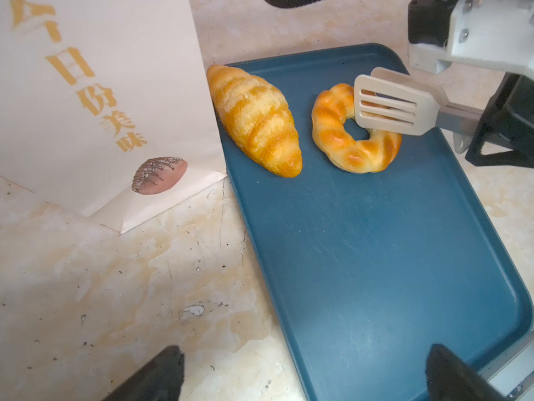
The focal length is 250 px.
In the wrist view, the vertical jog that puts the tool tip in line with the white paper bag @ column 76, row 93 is 8.3cm up.
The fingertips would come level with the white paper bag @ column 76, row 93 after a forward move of 6.7cm.
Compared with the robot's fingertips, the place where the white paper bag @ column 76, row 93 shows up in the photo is higher.
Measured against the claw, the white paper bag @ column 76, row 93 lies left.
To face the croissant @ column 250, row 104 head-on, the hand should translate 4.7cm left and 7.1cm up.
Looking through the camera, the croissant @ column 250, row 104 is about 23.1cm away.
